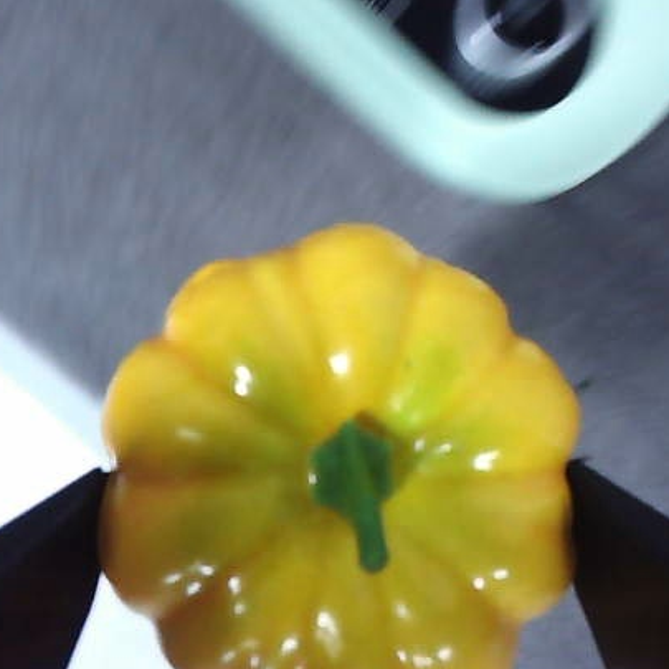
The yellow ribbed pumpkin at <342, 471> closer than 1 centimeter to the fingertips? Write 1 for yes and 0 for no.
0
